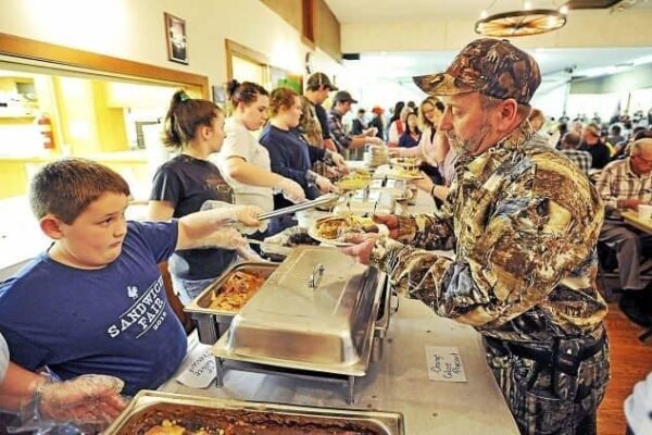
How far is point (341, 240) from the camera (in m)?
1.194
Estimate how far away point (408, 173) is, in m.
2.994
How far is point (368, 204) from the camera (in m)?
1.945
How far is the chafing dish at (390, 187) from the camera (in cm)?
246.2
